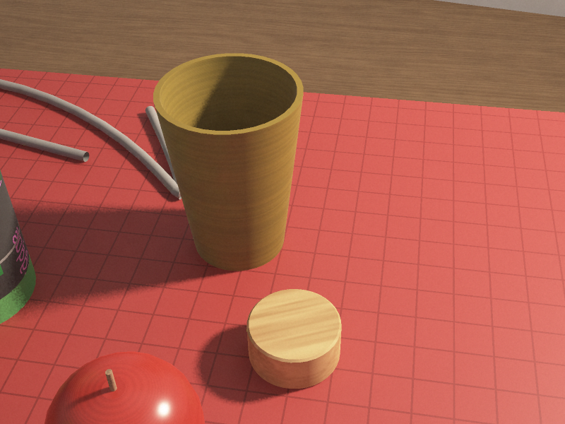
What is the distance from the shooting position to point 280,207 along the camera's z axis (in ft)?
1.234

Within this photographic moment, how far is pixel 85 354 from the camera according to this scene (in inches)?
14.02

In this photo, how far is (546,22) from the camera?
234.8 centimetres

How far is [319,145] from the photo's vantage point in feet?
1.571

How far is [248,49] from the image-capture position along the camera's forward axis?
2.251 metres

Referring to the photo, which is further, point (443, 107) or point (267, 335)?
point (443, 107)

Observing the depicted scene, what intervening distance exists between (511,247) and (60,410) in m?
0.253

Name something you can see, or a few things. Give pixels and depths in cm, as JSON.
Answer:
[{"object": "cup", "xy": [232, 164], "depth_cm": 33.7}]

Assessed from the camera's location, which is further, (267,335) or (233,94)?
(233,94)

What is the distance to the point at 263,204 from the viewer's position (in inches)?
14.31

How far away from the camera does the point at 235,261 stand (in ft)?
1.281

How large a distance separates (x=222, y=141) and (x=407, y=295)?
0.129m

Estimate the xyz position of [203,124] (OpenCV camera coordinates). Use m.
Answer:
(-0.042, -0.047, 0.391)

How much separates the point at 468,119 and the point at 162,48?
188.7 cm

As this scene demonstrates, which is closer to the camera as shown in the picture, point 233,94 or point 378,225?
point 233,94

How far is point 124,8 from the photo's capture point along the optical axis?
2.474m

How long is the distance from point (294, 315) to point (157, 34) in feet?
6.939

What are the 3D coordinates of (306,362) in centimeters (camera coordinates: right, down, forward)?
(1.0, 6.7, 32.6)
